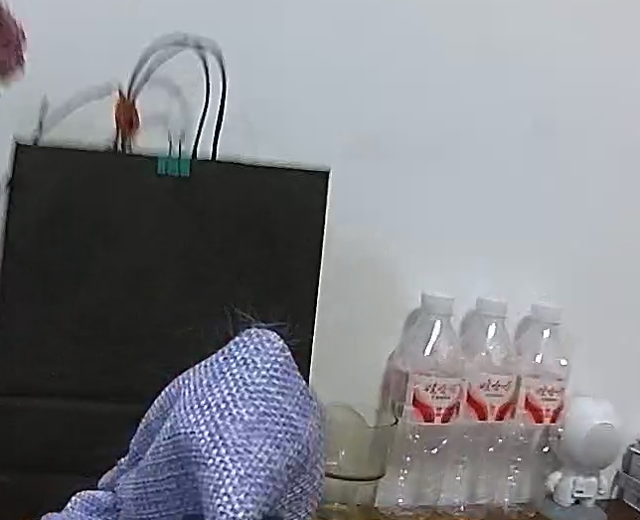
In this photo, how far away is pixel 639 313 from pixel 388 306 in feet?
1.06

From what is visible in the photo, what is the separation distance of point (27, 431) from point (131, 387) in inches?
3.61

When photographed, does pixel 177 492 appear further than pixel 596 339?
No

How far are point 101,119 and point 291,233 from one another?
0.20m

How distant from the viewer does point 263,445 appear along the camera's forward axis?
141mm

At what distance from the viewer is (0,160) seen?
629mm

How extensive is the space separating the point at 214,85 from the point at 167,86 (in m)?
0.04

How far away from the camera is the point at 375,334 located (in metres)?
0.74

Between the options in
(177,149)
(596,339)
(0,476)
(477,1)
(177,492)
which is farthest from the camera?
(596,339)

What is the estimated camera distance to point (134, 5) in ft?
2.13

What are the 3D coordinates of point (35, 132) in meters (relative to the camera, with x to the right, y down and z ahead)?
(-0.254, -0.120, 0.634)

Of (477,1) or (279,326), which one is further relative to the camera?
(477,1)

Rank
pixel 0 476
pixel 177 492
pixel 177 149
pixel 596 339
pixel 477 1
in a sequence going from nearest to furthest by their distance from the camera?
pixel 177 492 → pixel 0 476 → pixel 177 149 → pixel 477 1 → pixel 596 339

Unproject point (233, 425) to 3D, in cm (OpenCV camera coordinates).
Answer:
(-1.7, 3.2, 14.4)

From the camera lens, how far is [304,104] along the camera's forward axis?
700mm

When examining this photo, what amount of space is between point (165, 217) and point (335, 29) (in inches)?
10.52

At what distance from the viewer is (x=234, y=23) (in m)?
0.68

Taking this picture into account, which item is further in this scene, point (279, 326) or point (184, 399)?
point (279, 326)

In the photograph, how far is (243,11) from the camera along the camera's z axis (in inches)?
26.64

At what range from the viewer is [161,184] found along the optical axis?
0.57 m

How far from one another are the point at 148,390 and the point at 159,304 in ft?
0.23

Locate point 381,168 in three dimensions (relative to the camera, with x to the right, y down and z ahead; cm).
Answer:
(6.0, -9.0, 72.5)

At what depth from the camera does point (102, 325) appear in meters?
0.56
